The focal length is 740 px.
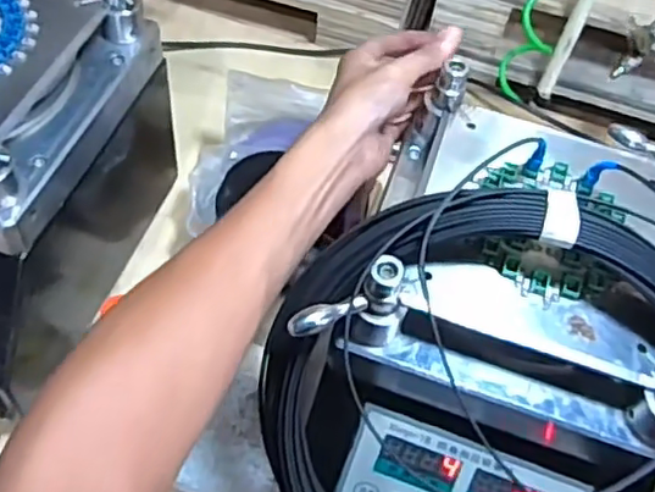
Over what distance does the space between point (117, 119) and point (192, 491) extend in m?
0.302

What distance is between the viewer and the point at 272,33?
37.48 inches

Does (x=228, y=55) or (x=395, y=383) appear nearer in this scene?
(x=395, y=383)

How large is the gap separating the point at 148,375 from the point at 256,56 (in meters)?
0.630

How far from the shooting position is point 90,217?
2.393 ft

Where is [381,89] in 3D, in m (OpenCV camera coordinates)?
(0.037, -0.109, 0.503)

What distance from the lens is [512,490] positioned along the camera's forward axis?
0.506m

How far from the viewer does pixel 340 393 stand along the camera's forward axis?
1.679ft

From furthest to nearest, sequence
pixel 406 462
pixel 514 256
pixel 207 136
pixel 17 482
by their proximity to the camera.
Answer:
pixel 207 136
pixel 406 462
pixel 514 256
pixel 17 482

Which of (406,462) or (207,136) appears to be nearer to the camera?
(406,462)

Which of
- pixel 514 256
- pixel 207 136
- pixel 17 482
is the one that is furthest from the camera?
pixel 207 136

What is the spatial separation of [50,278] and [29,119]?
0.221m

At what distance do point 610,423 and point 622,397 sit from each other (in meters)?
0.017

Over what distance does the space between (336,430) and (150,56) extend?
1.083ft

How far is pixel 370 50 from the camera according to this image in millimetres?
577

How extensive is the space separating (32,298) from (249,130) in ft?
0.828

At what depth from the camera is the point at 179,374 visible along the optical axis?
0.378 m

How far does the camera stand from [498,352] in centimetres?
46.5

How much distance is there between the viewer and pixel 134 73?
592 millimetres

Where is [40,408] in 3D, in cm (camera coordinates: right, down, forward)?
(-12.8, 7.1, 34.3)

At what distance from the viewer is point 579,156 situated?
522 mm

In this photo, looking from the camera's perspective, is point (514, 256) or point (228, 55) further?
point (228, 55)

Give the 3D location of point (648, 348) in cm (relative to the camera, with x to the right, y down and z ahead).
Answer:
(18.6, 5.8, 43.5)
